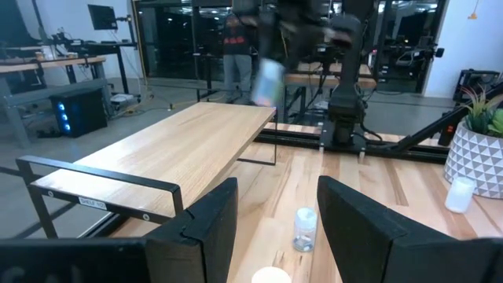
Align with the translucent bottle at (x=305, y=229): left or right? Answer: right
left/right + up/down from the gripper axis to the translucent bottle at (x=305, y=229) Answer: 0.064 m right; 0.186 m down
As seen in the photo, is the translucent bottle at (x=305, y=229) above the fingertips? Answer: no
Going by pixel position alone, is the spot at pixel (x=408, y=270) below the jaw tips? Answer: yes
